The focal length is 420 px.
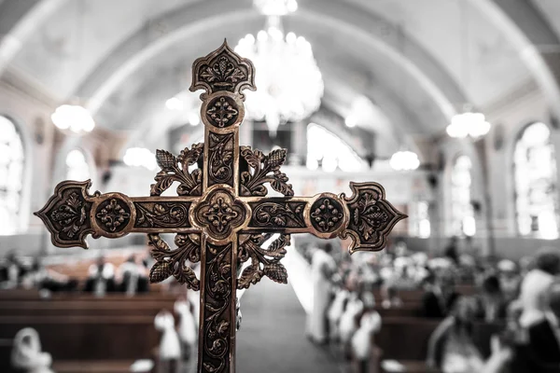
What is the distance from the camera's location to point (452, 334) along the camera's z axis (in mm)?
3625

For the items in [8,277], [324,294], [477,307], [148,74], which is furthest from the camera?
[148,74]

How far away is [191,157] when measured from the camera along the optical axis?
4.03ft

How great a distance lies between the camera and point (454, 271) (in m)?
9.23

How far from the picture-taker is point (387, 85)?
54.6 ft

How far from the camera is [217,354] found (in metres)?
1.13

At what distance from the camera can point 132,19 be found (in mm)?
12633

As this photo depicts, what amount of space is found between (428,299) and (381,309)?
52 centimetres

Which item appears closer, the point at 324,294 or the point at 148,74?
the point at 324,294

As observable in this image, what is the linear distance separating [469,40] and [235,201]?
12.1 metres

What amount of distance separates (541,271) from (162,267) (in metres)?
3.67

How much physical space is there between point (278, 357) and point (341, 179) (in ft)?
39.4

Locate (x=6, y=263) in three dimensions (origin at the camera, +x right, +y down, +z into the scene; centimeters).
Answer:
(-558, 157, 865)

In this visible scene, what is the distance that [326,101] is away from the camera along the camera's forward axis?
70.5 ft

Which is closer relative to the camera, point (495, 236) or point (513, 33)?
point (513, 33)

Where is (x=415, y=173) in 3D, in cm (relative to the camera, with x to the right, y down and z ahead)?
(534, -50, 1669)

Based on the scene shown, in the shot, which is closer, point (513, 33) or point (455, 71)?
point (513, 33)

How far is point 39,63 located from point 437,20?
1069 centimetres

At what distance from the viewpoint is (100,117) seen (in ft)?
50.5

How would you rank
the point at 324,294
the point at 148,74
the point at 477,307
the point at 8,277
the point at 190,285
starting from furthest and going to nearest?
the point at 148,74, the point at 8,277, the point at 324,294, the point at 477,307, the point at 190,285

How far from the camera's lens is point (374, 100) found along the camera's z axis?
1734 cm

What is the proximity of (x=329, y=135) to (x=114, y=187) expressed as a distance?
11.1 metres

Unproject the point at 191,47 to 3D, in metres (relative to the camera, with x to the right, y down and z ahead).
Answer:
(-3.23, -5.11, 15.55)
